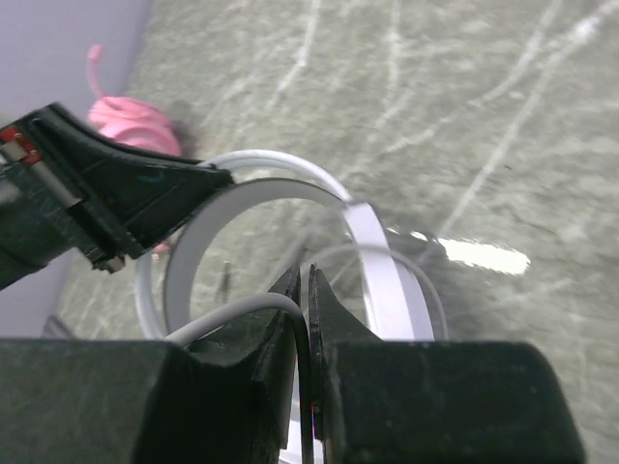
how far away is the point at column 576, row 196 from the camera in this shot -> ~234 millimeters.
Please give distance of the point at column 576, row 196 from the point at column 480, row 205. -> ~58 millimeters.
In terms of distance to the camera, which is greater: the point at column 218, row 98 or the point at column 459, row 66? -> The point at column 218, row 98.
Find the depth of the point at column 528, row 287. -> ~239 millimeters.
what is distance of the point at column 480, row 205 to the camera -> ~269 millimeters.
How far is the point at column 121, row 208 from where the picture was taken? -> ~240 millimeters.
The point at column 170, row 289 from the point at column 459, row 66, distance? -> ~279 millimeters.
